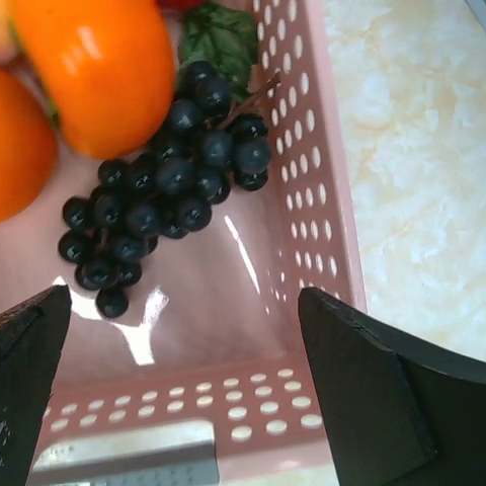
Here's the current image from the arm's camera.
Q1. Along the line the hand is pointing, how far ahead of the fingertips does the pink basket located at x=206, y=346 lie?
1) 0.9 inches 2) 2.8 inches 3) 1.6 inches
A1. 1)

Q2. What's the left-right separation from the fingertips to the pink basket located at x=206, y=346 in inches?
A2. right: 0.4 inches

